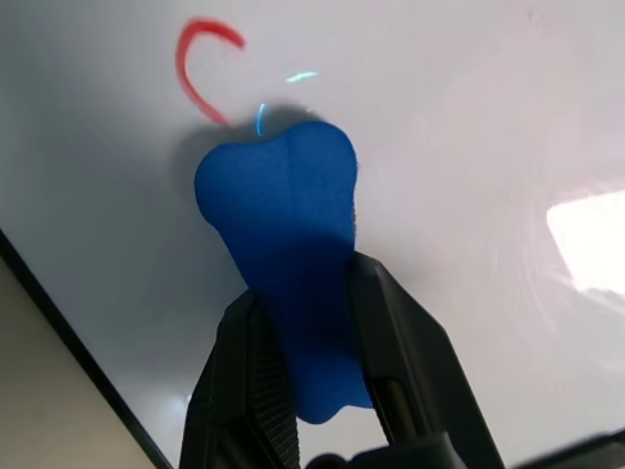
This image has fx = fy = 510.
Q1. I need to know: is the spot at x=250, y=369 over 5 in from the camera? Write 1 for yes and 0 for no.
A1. 0

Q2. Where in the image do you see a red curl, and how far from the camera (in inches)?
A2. x=183, y=58, 5.1 in

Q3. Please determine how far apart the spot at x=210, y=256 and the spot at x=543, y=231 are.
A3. approximately 3.9 in

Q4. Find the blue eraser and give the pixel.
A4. x=282, y=235

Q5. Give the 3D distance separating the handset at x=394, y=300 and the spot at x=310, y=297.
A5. not in frame

